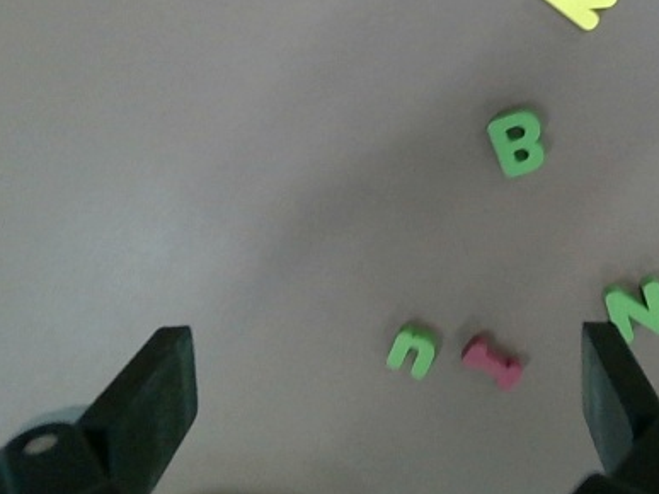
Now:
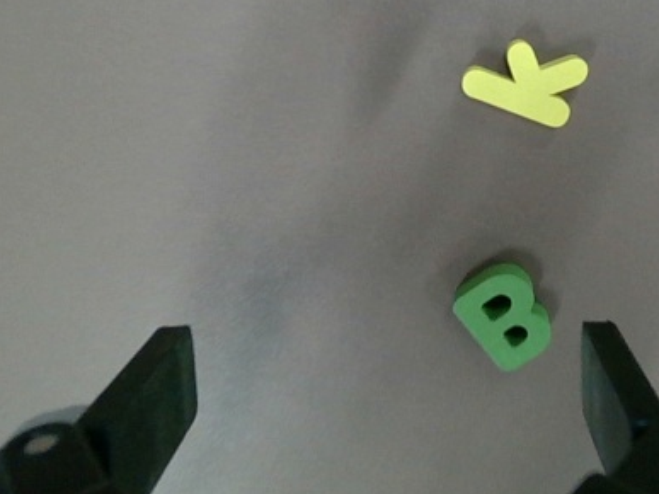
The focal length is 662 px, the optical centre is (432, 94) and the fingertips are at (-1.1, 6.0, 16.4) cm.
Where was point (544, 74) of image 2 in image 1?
out of view
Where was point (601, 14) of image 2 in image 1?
out of view
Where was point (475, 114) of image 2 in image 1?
[538, 8]
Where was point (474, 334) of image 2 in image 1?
[495, 148]
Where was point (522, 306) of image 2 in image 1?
[531, 137]
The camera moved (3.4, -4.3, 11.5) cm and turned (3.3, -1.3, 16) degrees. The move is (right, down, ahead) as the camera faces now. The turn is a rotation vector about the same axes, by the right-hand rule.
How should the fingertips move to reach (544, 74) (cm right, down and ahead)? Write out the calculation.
Match in image 1: out of view, so can't triangulate
Depth: about 19.3 cm
Right of the camera = (x - centre x) * depth / focal length = (544 - 432) * 19.3 / 662 = 3.3 cm
Down from the camera = (y - centre y) * depth / focal length = (74 - 94) * 19.3 / 662 = -0.6 cm
From the fingertips = (right, down, depth) - fingertips = (3.3, -0.6, 19.3) - (-1.1, 6.0, 16.4) = (4.4, -6.6, 2.9) cm
Would the fingertips close on that exact spot? no
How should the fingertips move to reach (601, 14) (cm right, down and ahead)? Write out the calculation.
Match in image 1: out of view, so can't triangulate
Depth: about 19.5 cm
Right of the camera = (x - centre x) * depth / focal length = (601 - 432) * 19.5 / 662 = 5.0 cm
Down from the camera = (y - centre y) * depth / focal length = (14 - 94) * 19.5 / 662 = -2.4 cm
From the fingertips = (right, down, depth) - fingertips = (5.0, -2.4, 19.5) - (-1.1, 6.0, 16.4) = (6.1, -8.4, 3.1) cm
Would the fingertips close on that exact spot? no
